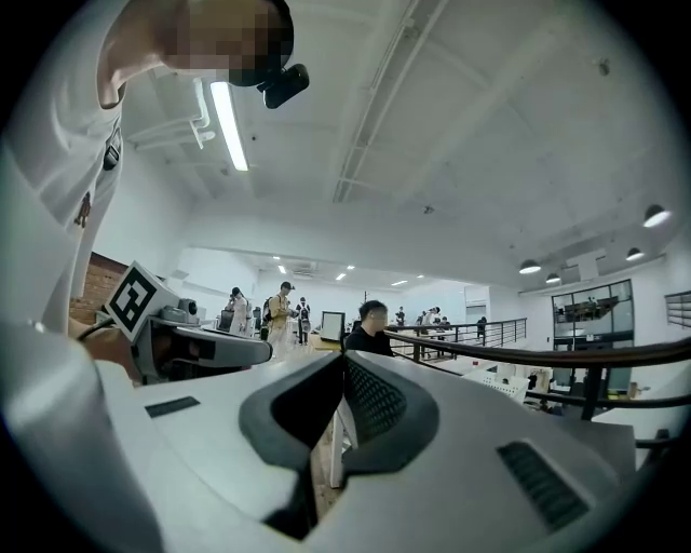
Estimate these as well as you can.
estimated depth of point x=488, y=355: 0.74 metres
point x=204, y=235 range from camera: 2.50 metres
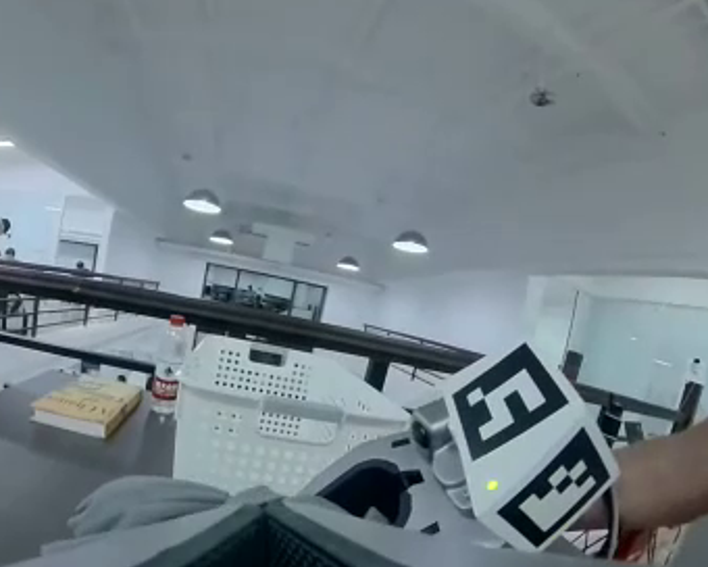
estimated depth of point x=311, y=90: 3.17 metres
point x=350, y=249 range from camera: 6.65 metres
